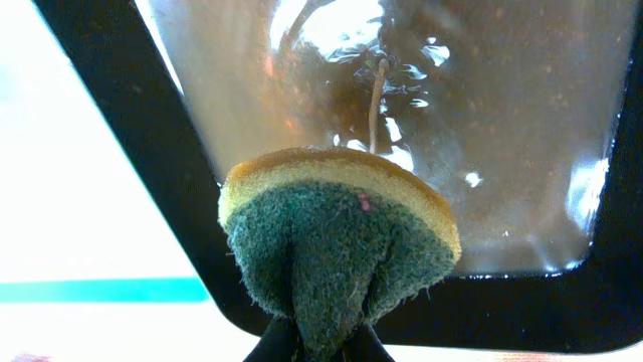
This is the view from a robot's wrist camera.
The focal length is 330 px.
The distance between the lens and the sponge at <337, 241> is 74 mm.
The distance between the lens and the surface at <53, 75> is 161 mm.
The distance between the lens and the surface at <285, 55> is 133 mm.
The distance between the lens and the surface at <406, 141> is 143 mm.
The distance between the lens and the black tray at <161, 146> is 142 mm.
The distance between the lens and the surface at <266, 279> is 76 mm.
